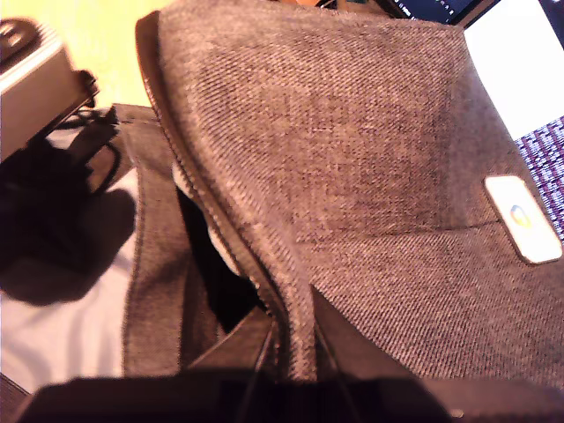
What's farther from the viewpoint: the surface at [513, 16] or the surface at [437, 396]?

the surface at [513, 16]

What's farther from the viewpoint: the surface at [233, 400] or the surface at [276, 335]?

the surface at [276, 335]

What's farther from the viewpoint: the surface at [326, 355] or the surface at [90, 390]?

the surface at [326, 355]

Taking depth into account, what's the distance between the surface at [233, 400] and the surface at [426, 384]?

0.029 m

